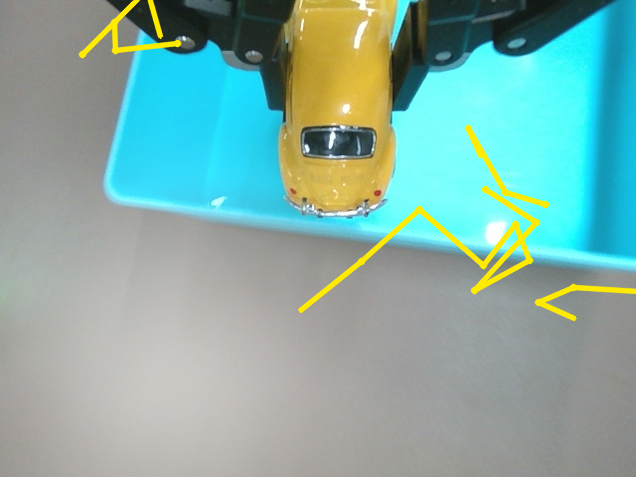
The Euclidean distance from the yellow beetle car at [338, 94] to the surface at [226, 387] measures 23.9 centimetres.
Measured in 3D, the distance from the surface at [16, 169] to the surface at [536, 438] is 47.0 centimetres.
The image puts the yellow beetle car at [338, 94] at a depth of 12.8 centimetres.
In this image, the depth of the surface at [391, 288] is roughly 27.6 centimetres.
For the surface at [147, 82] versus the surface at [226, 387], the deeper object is the surface at [226, 387].
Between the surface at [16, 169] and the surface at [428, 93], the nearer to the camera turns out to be the surface at [428, 93].
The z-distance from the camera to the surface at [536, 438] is 24.7 centimetres.
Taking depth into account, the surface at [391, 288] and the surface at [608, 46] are 23.2 centimetres apart.
